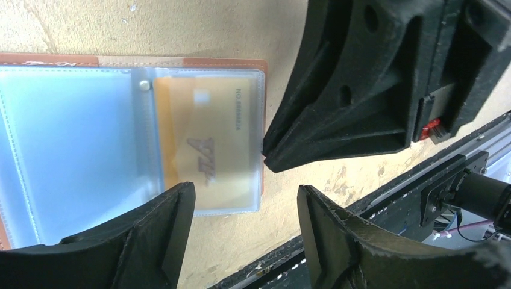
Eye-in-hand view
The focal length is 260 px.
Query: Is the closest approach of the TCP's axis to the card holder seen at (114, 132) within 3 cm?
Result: No
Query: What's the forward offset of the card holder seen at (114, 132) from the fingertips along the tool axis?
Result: 0.019 m ahead.
